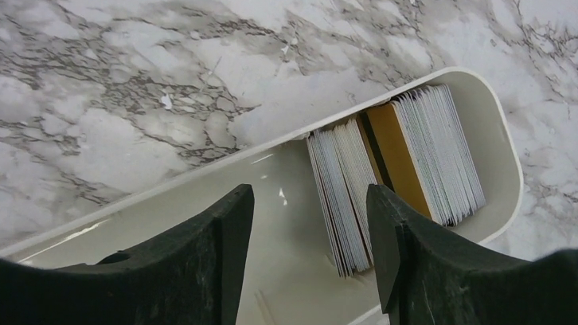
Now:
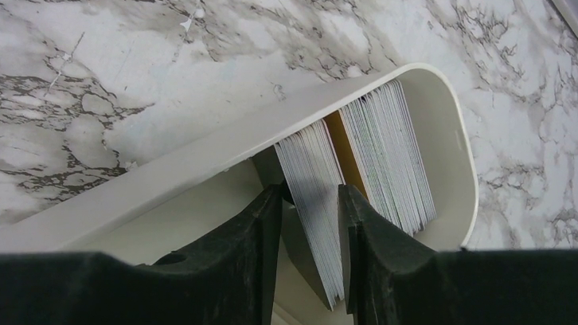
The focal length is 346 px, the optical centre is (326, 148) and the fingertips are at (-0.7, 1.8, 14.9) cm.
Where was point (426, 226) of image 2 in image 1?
[475, 212]
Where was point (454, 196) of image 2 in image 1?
[499, 185]
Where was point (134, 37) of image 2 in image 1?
[250, 59]
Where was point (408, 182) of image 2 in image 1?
[457, 171]
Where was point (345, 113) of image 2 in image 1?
[397, 107]
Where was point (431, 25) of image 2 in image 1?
[494, 42]
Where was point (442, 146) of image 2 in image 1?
[486, 140]
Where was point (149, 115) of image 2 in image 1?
[257, 113]
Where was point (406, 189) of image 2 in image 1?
[455, 177]
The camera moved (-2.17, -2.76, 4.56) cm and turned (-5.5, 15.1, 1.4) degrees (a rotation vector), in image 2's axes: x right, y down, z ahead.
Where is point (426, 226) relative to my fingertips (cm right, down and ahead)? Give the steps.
Match in image 1: (475, 212)
Lens distortion: small
With the camera's turn undone = (475, 212) rotated by (5.5, -15.1, -1.4) degrees = (376, 172)
Parallax in y = 172 - 226 = -54 px
Pixels from centre = 172 - 148 = 24 px
Depth = (focal length * move down - pixels from centre * move ahead) / parallax = (346 * (-2.76) - 24 * 4.56) / (-54) = (-954.96 - 109.44) / (-54) = -1064.4 / (-54) = 19.7 cm
Right of the camera = (x - centre x) * depth / focal length = (426 - 326) * 19.7 / 346 = 5.7 cm
Down from the camera = (y - centre y) * depth / focal length = (226 - 148) * 19.7 / 346 = 4.4 cm
Offset = (right, down, depth) - fingertips = (5.7, 4.4, 19.7) - (-0.7, 1.8, 14.9) = (6.4, 2.6, 4.8) cm
Is that point where the fingertips would close? no
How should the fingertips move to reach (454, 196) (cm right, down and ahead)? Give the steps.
Match in image 1: (499, 185)
Lens distortion: small
With the camera's turn undone = (499, 185) rotated by (5.5, -15.1, -1.4) degrees = (396, 147)
Parallax in x = 396 - 454 = -58 px
Pixels from centre = 396 - 326 = 70 px
Depth = (focal length * move right - pixels from centre * move ahead) / parallax = (346 * (-2.17) - 70 * 4.56) / (-58) = (-750.82 - 319.2) / (-58) = -1070.02 / (-58) = 18.4 cm
Right of the camera = (x - centre x) * depth / focal length = (454 - 326) * 18.4 / 346 = 6.8 cm
Down from the camera = (y - centre y) * depth / focal length = (196 - 148) * 18.4 / 346 = 2.6 cm
Offset = (right, down, depth) - fingertips = (6.8, 2.6, 18.4) - (-0.7, 1.8, 14.9) = (7.5, 0.8, 3.5) cm
Is that point where the fingertips would close? no
